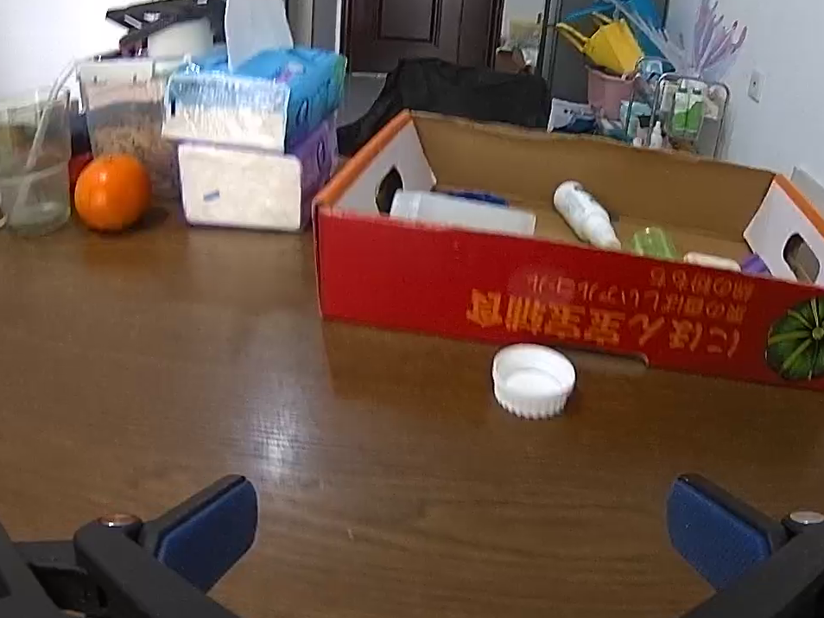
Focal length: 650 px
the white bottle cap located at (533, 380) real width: 41 mm
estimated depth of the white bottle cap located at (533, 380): 317 mm
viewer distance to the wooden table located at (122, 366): 314 mm
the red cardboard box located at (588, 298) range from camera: 339 mm
